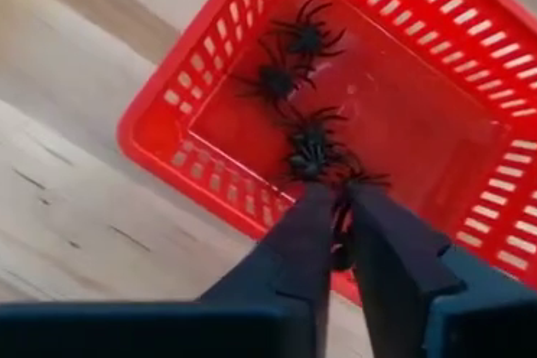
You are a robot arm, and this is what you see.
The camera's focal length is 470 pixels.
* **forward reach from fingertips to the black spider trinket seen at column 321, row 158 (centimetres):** 8.7
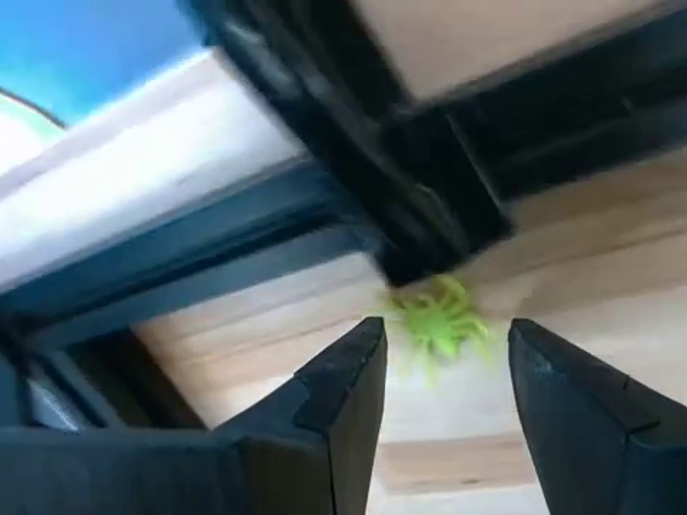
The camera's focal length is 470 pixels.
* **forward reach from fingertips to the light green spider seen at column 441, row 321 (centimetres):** 0.5
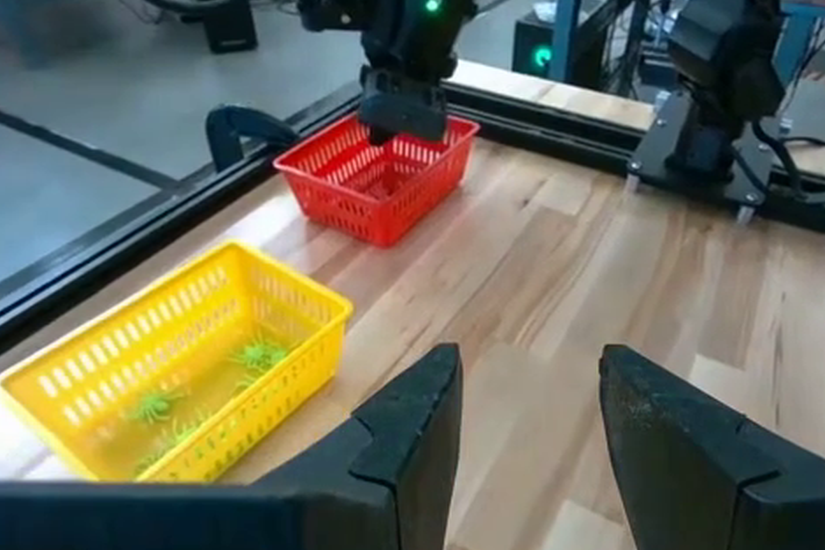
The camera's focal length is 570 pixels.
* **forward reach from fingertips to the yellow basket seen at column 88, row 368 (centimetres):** 18.6
